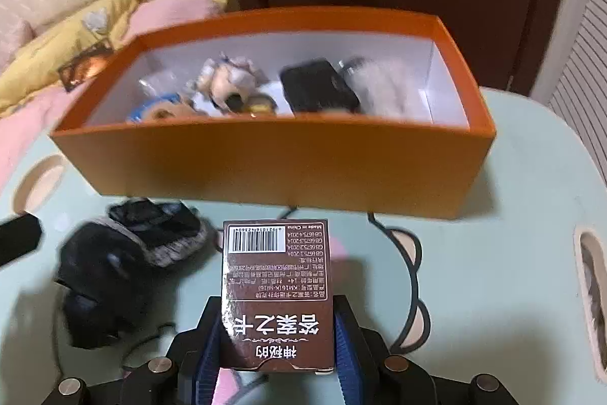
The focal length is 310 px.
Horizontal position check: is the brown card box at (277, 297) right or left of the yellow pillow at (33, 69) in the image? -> right
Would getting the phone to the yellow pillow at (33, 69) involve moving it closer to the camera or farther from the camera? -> farther
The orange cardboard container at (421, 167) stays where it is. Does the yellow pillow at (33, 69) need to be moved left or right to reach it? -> right
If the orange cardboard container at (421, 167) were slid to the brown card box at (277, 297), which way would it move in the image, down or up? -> down
